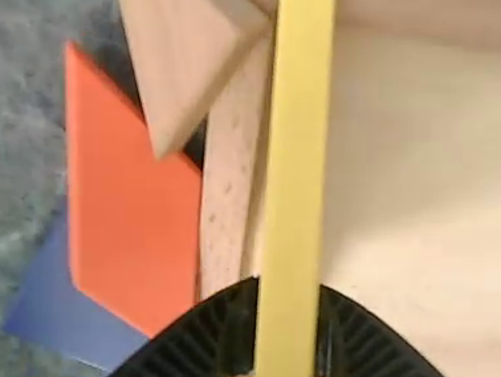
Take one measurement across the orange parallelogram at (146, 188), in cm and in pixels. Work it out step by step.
Actual size ≈ 2.6 cm
Edge pixels: (69, 190), (200, 187)
Apparent size = √((200 − 69)² + (190 − 187)²) = 131 px
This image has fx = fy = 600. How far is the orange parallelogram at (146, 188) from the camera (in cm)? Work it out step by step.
Distance from the camera = focal length × actual size ÷ apparent size = 600 × 2.6 ÷ 131 = 11.9 cm
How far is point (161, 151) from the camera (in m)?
0.121
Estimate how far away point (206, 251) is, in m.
0.135
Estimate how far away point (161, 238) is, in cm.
13.1
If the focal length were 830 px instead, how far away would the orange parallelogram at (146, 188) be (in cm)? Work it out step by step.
Distance from the camera = focal length × actual size ÷ apparent size = 830 × 2.6 ÷ 131 = 16.5 cm
